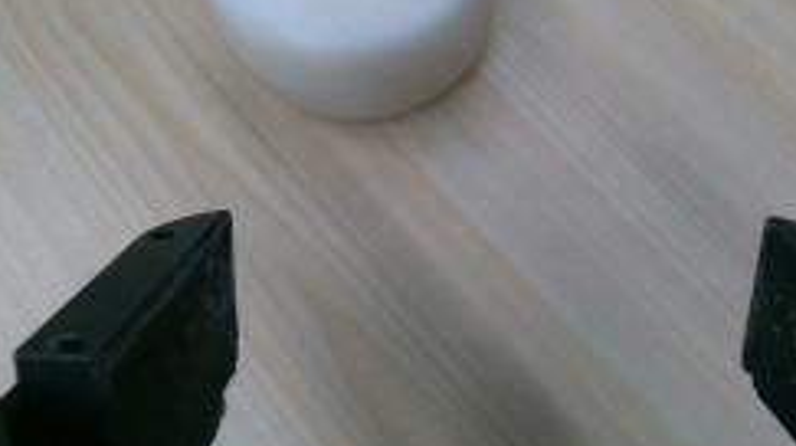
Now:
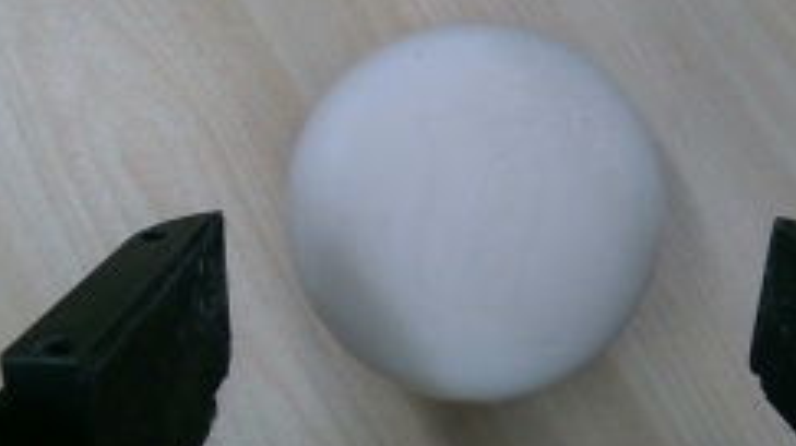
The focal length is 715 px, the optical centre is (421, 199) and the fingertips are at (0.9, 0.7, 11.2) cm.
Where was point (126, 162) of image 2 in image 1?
[76, 25]
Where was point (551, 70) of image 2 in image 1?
out of view
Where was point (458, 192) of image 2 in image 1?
out of view
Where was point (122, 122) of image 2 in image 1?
out of view
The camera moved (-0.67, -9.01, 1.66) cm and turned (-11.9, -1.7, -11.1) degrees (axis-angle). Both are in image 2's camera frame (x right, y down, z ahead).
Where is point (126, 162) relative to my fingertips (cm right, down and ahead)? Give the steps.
Same point in image 1: (76, 25)
Lens distortion: small
Without the rotation = (76, 25) rotated by (11.9, 1.7, 11.1) degrees = (131, -207)
Shift in y = -207 - 162 = -369 px
Pixels from centre = -207 - 199 = -406 px
Depth = (focal length × move down - pixels from centre × move ahead) / shift = (715 × (-9.01) - (-406) × 1.66) / (-369) = (-6442.15 - (-673.96)) / (-369) = -5768.19 / (-369) = 15.6 cm
Right of the camera = (x - centre x) × depth / focal length = (126 - 421) × 15.6 / 715 = -6.4 cm
Down from the camera = (y - centre y) × depth / focal length = (162 - 199) × 15.6 / 715 = -0.8 cm
From the fingertips = (right, down, depth) - fingertips = (-6.4, -0.8, 15.6) - (0.9, 0.7, 11.2) = (-7.3, -1.5, 4.4) cm
Between the fingers? no
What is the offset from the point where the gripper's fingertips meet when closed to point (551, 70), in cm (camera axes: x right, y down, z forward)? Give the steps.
Same point in image 1: out of view, so can't triangulate
Estimated depth ≈ 11.9 cm
Right of the camera = (x - centre x) × depth / focal length = (551 - 421) × 11.9 / 715 = 2.2 cm
Down from the camera = (y - centre y) × depth / focal length = (70 - 199) × 11.9 / 715 = -2.1 cm
From the fingertips = (right, down, depth) - fingertips = (2.2, -2.1, 11.9) - (0.9, 0.7, 11.2) = (1.3, -2.8, 0.7) cm
Between the fingers? no
